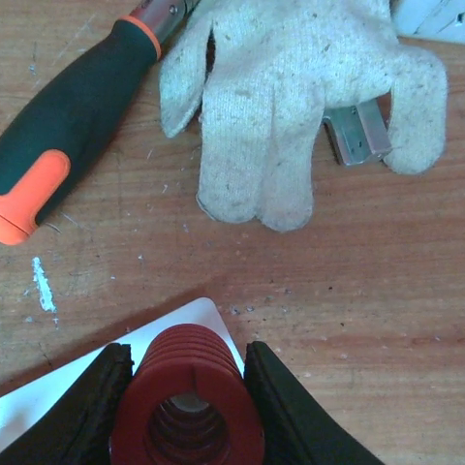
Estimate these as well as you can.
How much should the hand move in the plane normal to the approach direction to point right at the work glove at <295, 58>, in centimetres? 4.2 centimetres right; 6.6 centimetres up
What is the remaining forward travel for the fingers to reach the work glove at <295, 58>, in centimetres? 9.6 centimetres
